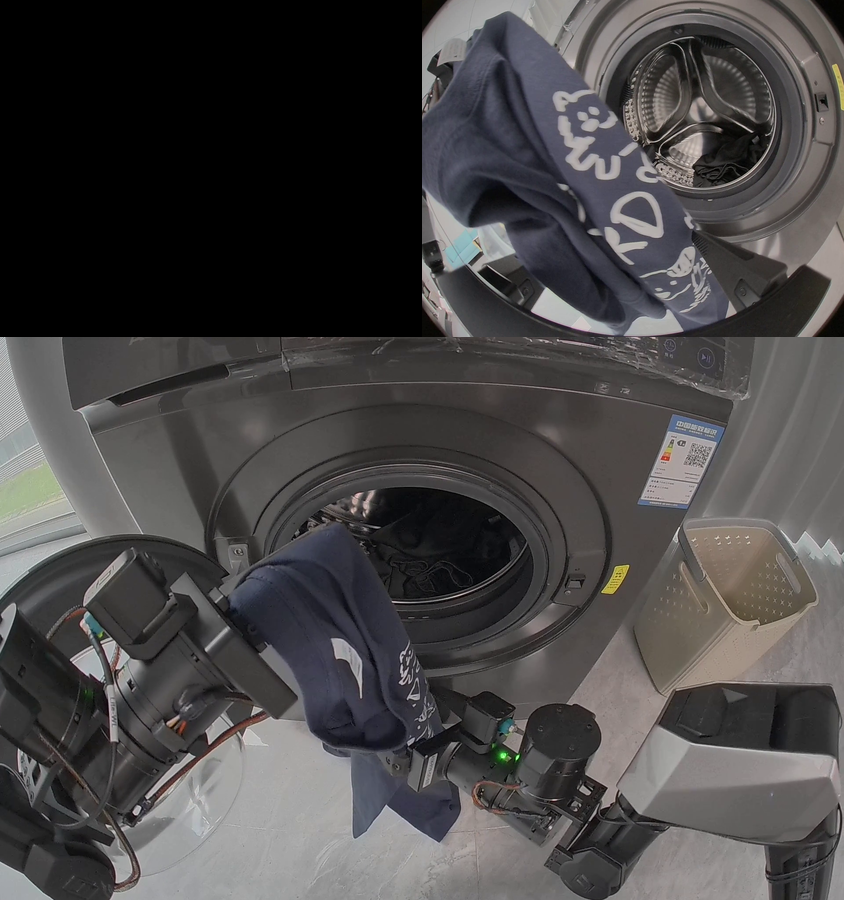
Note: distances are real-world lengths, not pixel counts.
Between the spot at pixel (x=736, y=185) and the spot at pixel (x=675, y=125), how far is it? 11.9 inches.
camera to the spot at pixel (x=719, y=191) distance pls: 8.7 inches.
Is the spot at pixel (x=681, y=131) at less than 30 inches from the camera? Yes.
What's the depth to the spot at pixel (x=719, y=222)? 7.3 inches.
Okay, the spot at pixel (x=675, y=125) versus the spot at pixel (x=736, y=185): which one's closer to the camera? The spot at pixel (x=736, y=185).
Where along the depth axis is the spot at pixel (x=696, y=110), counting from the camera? 13.9 inches.
